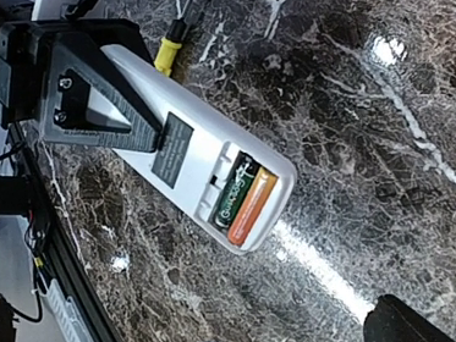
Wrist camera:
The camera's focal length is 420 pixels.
Q: Verify: TCP axis passes within 5 cm of the orange battery. Format: JSON
A: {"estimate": true}
Q: How far does the hand have to reach forward to get level with the yellow-handled screwdriver (cm)? Format: JSON
A: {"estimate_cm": 29.5}
Q: Say whether the black rectangular label is less than 20 cm from the pincer tips. Format: JSON
A: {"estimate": true}
Q: What's the left-right separation from the fingertips to the yellow-handled screwdriver (cm)? Format: JSON Positive means right.
A: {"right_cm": -0.9}
Q: How far is the orange battery from me, looking through this camera (cm)? Format: JSON
A: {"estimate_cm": 17.6}
